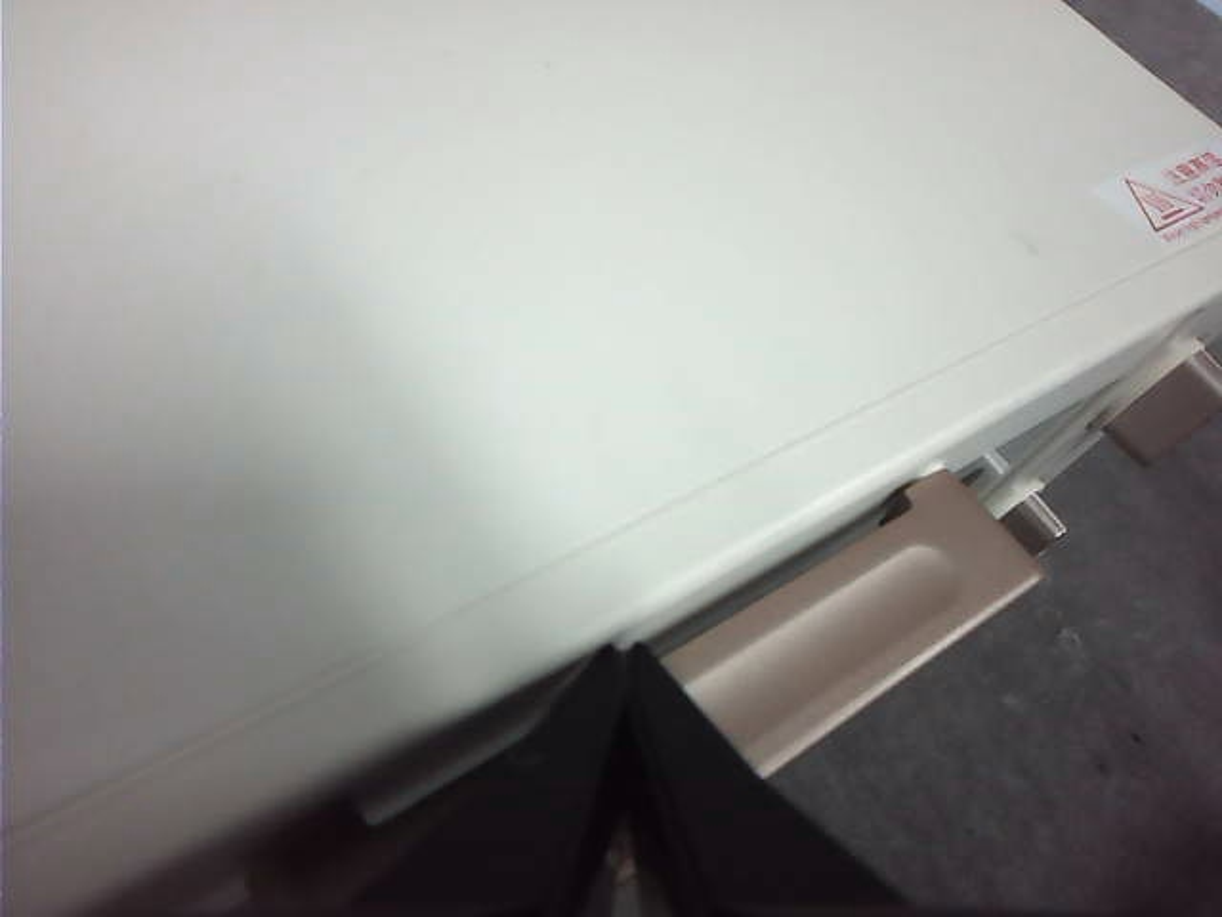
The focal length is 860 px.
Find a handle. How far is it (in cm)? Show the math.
Position in the image: (869, 619)
Endpoints: (817, 567), (899, 680)
Apparent span = √((899 - 817)² + (680 - 567)²) = 140 px
True span ≈ 2.1 cm
Distance from the camera = focal length · true span / apparent span = 860 · 2.1 / 140 = 12.9 cm
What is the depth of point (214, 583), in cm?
11.4
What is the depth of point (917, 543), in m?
0.151
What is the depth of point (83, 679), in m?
0.106
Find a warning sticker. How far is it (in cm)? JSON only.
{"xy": [1169, 191], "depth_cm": 19.9}
